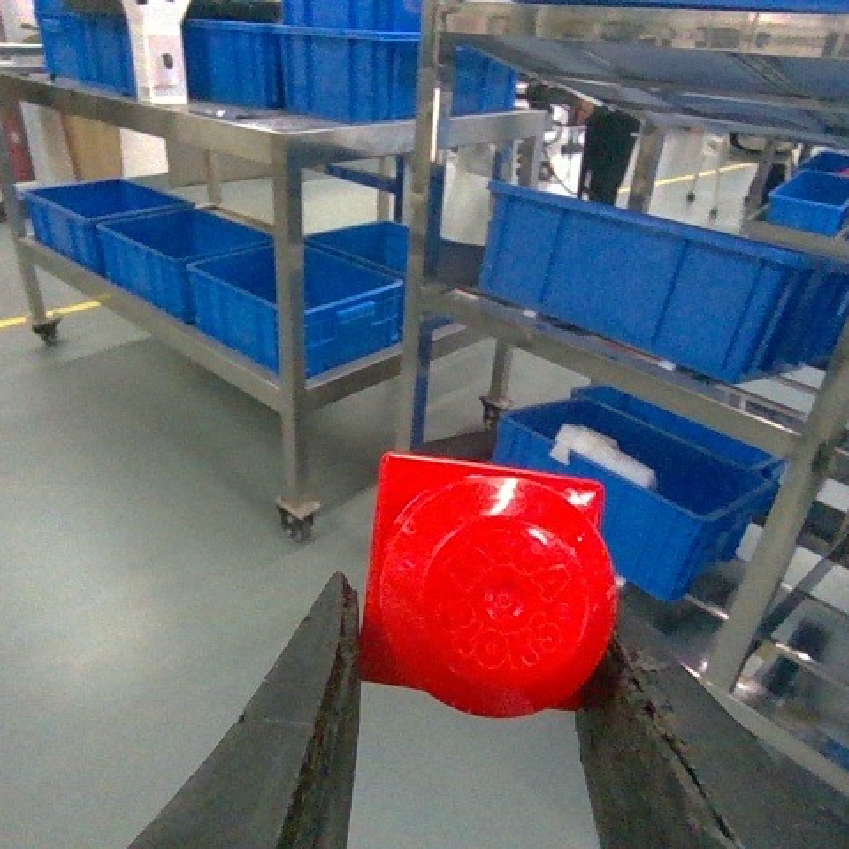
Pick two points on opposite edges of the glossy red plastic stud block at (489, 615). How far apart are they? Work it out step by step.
Real size ≈ 2.9 cm
Edge pixels: (478, 713), (506, 469)
Size in pixels = √((506 − 478)² + (713 − 469)²) = 246 px
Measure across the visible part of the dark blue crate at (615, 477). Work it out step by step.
Real size ≈ 45.9 cm
Edge pixels: (511, 412), (728, 548)
Size in pixels = √((728 − 511)² + (548 − 412)²) = 256 px
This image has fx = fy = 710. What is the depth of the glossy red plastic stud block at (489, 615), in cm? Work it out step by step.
Depth = focal length × real size ÷ size in pixels = 710 × 2.9 ÷ 246 = 8.4 cm
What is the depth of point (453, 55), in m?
1.030
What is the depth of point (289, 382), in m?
1.445
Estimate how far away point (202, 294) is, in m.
1.653
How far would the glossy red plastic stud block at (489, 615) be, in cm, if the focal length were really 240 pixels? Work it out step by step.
Depth = focal length × real size ÷ size in pixels = 240 × 2.9 ÷ 246 = 2.8 cm
